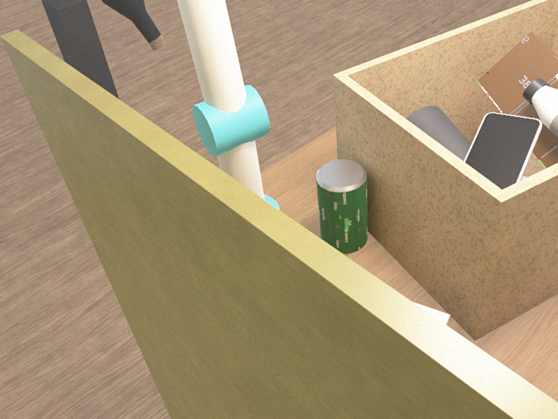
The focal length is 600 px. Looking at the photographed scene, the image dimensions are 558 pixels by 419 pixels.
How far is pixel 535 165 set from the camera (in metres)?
0.92

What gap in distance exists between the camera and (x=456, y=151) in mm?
731

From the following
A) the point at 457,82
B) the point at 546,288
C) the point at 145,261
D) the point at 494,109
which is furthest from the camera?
the point at 494,109

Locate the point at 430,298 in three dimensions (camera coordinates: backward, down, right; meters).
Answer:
(-0.759, 0.113, 0.193)

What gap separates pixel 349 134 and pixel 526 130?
21.7cm

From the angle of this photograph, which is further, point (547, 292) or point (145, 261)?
point (547, 292)

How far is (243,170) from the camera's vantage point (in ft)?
2.57

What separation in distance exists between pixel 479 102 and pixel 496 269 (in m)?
0.37

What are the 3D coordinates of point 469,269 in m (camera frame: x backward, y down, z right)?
(-0.656, 0.066, 0.209)

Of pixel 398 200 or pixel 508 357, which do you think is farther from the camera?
pixel 398 200

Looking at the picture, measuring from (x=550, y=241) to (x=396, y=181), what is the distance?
18.5 centimetres

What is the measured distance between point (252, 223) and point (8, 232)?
7.381 feet

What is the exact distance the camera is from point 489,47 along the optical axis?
33.75 inches

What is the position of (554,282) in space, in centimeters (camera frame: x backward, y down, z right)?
(-71.9, 8.8, 33.3)

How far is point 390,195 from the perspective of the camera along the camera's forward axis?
754 millimetres

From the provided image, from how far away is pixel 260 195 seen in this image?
83.1 cm

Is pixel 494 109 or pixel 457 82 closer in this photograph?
pixel 457 82

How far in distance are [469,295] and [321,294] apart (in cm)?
38.4

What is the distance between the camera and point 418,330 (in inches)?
11.84

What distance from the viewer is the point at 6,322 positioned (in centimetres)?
201.3

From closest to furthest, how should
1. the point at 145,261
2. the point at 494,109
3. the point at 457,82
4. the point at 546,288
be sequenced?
the point at 145,261, the point at 546,288, the point at 457,82, the point at 494,109

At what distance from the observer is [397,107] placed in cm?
83.8

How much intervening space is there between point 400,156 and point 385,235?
155 mm
